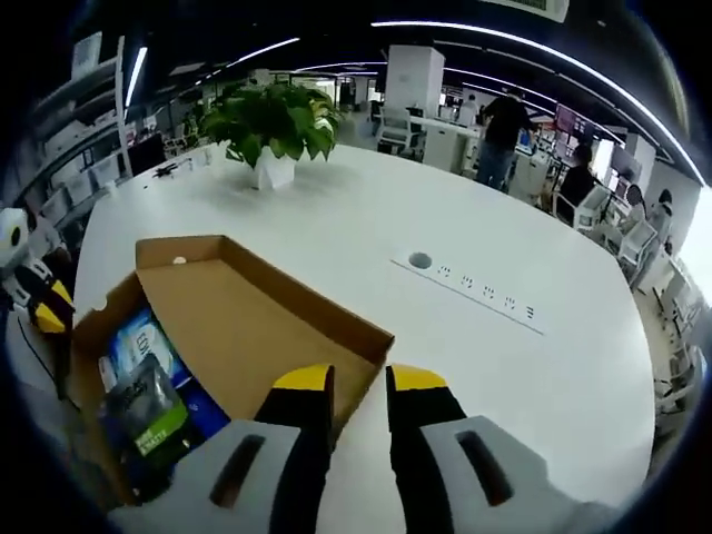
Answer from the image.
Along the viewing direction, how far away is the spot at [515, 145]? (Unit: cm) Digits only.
183.6
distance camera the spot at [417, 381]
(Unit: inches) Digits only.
3.3
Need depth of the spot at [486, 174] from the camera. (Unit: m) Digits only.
2.158
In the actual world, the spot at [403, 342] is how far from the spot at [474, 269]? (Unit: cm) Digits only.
20.5
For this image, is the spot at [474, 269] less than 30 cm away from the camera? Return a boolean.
False
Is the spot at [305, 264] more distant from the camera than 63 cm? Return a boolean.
False
